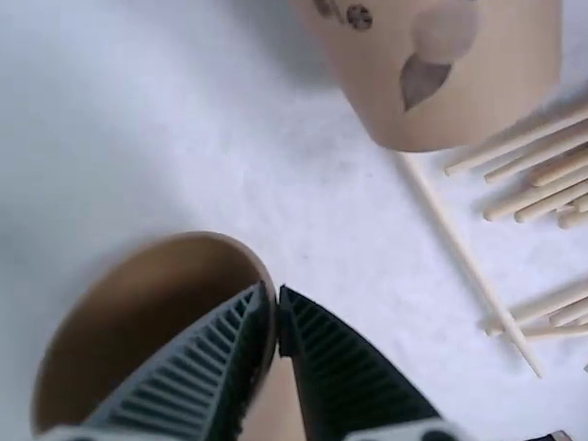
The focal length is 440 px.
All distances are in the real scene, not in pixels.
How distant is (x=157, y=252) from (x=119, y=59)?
0.069 metres

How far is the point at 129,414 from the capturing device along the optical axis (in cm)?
8.2

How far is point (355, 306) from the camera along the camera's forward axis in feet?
0.638

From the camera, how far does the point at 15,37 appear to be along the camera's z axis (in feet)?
0.447

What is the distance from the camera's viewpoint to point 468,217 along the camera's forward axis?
0.176 m

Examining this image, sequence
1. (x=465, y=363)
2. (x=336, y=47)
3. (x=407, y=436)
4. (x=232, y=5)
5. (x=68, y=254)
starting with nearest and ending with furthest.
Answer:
1. (x=407, y=436)
2. (x=336, y=47)
3. (x=232, y=5)
4. (x=68, y=254)
5. (x=465, y=363)

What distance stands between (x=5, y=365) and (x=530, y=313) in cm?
23.9

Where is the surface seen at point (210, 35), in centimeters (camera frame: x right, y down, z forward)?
(-2.6, -5.8, 13.9)

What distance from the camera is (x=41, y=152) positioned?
15.4 cm

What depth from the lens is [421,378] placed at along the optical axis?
219 mm

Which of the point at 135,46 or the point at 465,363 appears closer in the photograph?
the point at 135,46

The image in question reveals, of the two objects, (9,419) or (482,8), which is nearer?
(482,8)

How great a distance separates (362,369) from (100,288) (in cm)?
11.2

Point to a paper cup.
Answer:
[129,315]

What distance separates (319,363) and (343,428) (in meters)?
0.019

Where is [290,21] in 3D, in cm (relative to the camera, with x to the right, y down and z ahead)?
(-0.1, -6.2, 13.8)

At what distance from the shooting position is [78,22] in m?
0.135

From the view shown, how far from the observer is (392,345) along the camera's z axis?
20.7 cm
